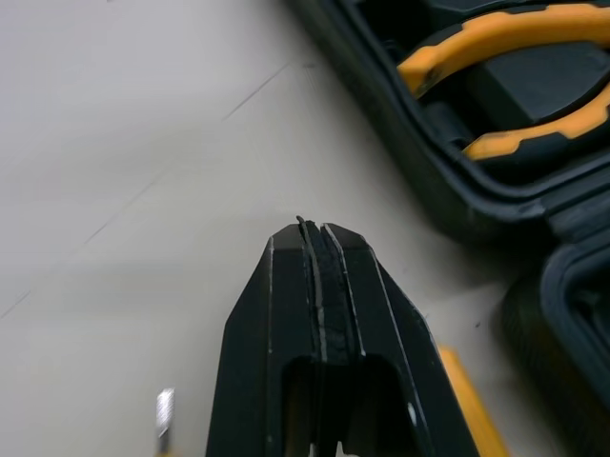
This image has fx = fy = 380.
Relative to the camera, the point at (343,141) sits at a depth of 13.8 cm.
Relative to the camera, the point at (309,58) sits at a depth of 15.6 cm.
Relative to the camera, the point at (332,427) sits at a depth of 6.1 cm.
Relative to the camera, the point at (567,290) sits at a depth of 9.4 cm.
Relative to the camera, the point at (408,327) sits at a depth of 6.1 cm.
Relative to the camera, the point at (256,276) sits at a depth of 7.0 cm.
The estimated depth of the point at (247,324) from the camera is 6.1 cm.
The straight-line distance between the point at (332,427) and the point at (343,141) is 10.1 cm.
